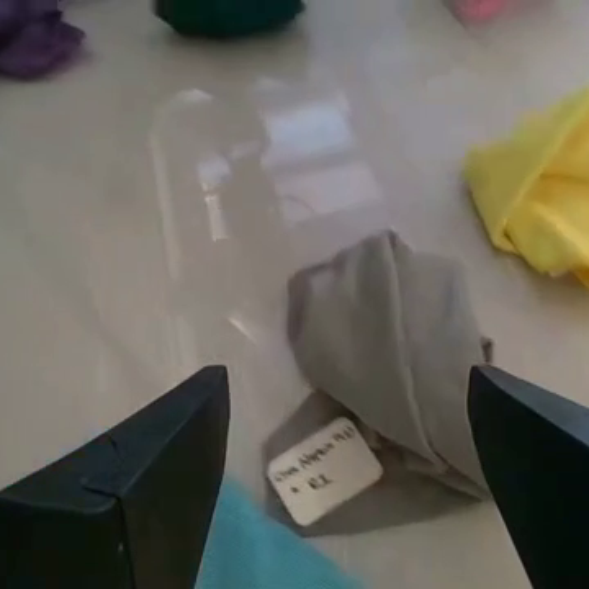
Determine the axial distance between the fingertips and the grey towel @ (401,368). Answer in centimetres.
12.3 centimetres
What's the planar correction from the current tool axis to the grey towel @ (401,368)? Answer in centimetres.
3.3 centimetres to the right and 6.1 centimetres down
